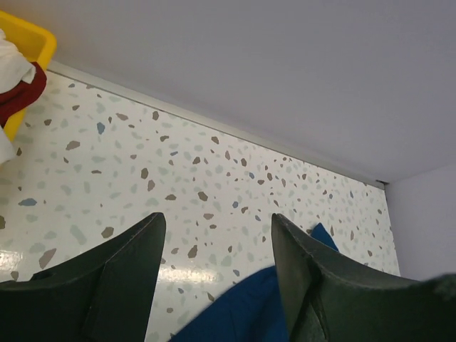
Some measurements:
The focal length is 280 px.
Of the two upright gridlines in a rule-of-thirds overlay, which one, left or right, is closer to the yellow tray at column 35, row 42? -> Left.
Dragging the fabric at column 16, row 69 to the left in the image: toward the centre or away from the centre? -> Away from the centre.
